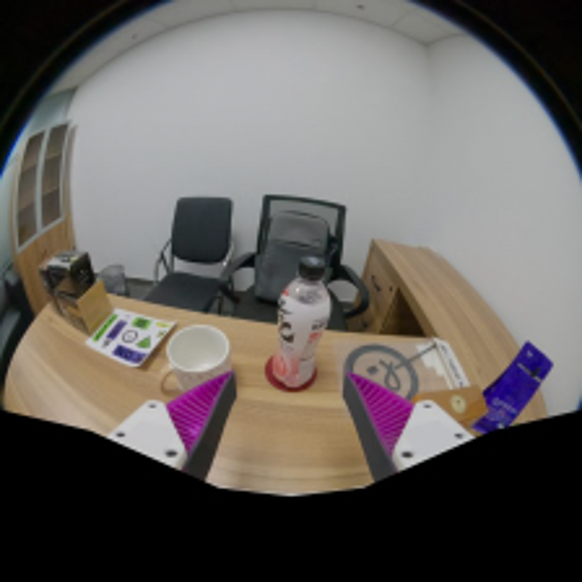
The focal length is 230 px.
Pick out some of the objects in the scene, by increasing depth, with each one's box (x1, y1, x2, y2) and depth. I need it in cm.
pink plastic bottle: [273, 257, 330, 390], 26.4 cm
white mug: [161, 325, 231, 392], 33.5 cm
white sticker sheet: [86, 309, 174, 366], 36.8 cm
wooden cabinet: [348, 242, 426, 338], 85.8 cm
black office chair: [221, 195, 369, 330], 97.9 cm
black office chair: [146, 197, 234, 312], 122.8 cm
gray trash bin: [99, 265, 130, 296], 139.2 cm

